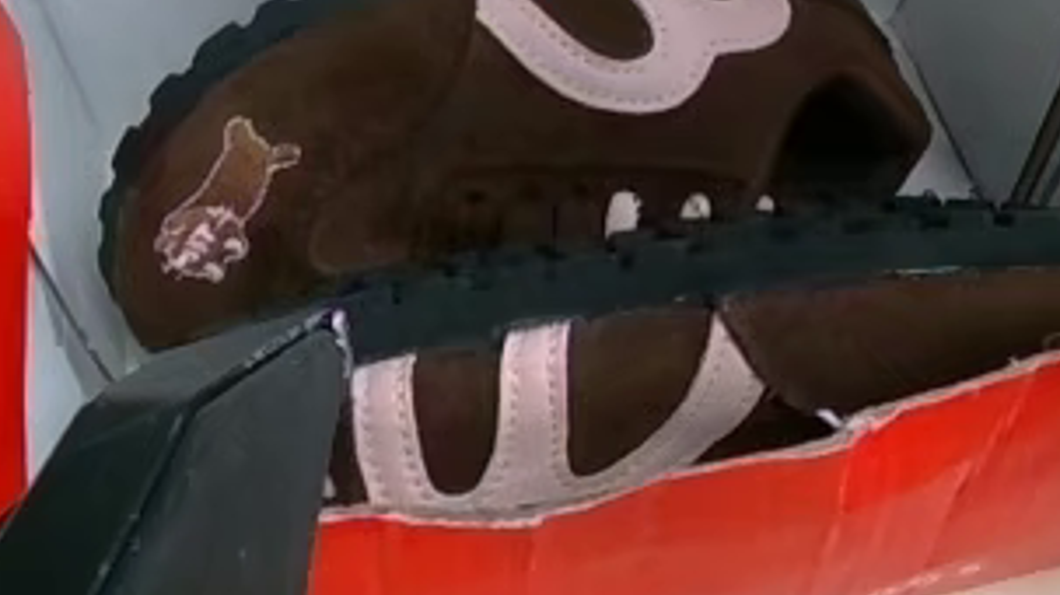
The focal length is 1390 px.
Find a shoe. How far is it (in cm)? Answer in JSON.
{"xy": [578, 89], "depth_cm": 24.7}
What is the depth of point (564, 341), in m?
0.202
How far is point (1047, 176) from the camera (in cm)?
27.8
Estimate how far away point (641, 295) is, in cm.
20.6
